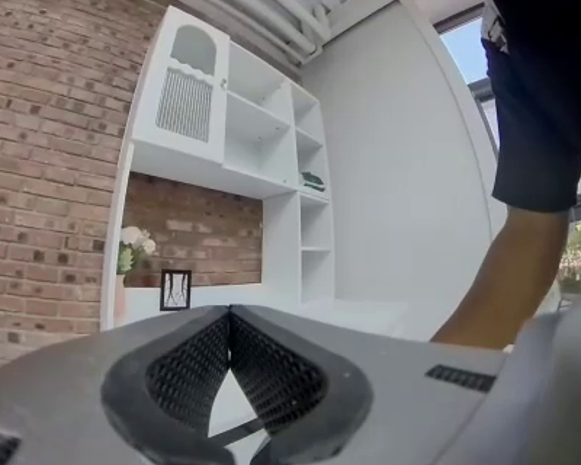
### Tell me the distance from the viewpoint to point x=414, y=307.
122.6cm

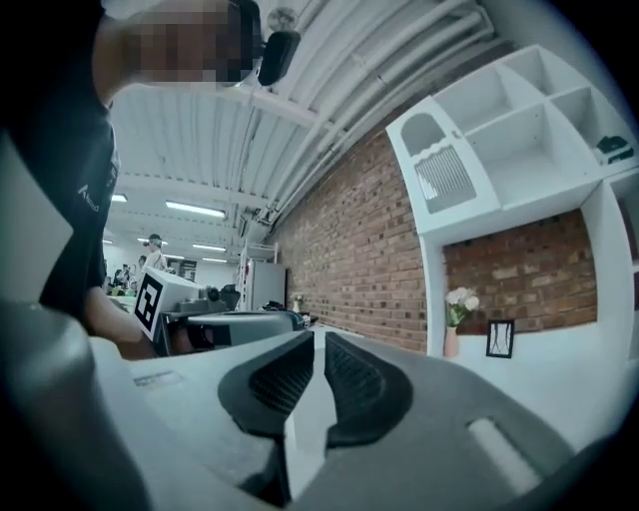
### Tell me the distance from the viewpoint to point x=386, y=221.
103.6cm

